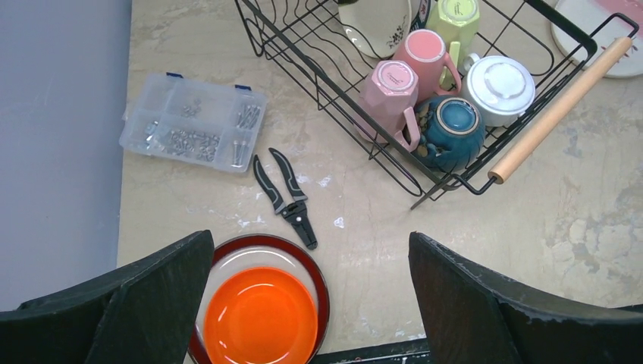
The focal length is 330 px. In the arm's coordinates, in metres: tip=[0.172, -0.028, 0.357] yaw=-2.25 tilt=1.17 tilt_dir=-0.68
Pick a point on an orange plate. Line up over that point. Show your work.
Orange plate: at (260, 325)
Going straight down, the gripper lands at: (317, 277)
Offset right in the picture ≈ -0.077 m
Offset up in the picture ≈ -0.064 m
Picture right, in the arm's axes = (cos(yaw), sin(yaw)) = (cos(-2.25), sin(-2.25)) = (-0.628, -0.778)
Picture up, in the arm's axes = (-sin(yaw), cos(yaw)) = (0.778, -0.628)
Move = offset right × picture right + offset up × picture up = -0.077 × (-0.628, -0.778) + (-0.064) × (0.778, -0.628) = (-0.001, 0.100) m
Target = tip + move = (0.172, -0.028) + (-0.001, 0.100) = (0.171, 0.072) m
Distance to move = √((-0.001)² + 0.100²) = 0.100 m
Lined up already (within 0.02 m)? 0.100 ≥ 0.02, so no
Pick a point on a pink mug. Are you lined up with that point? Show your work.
Pink mug: at (422, 52)
Going straight down, the gripper lands at: (317, 277)
Offset right in the picture ≈ 0.145 m
Offset up in the picture ≈ 0.296 m
Picture right, in the arm's axes = (cos(yaw), sin(yaw)) = (cos(-2.25), sin(-2.25)) = (-0.628, -0.778)
Picture up, in the arm's axes = (-sin(yaw), cos(yaw)) = (0.778, -0.628)
Move = offset right × picture right + offset up × picture up = 0.145 × (-0.628, -0.778) + 0.296 × (0.778, -0.628) = (0.139, -0.299) m
Target = tip + move = (0.172, -0.028) + (0.139, -0.299) = (0.311, -0.327) m
Distance to move = √(0.139² + (-0.299)²) = 0.330 m
Lined up (within 0.02 m)? 0.330 ≥ 0.02, so no
